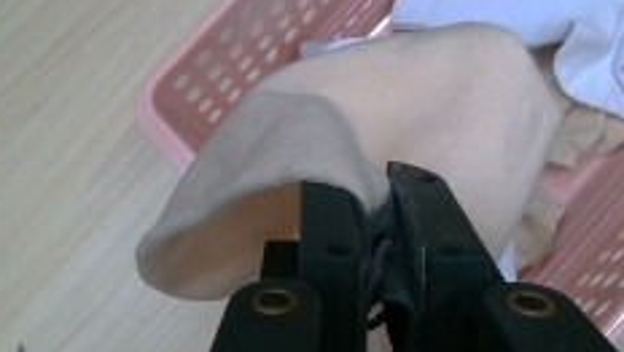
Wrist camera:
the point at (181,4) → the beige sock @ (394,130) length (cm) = 25
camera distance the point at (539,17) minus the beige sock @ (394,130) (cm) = 16
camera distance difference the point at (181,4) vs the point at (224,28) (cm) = 9
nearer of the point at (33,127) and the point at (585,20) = point at (585,20)
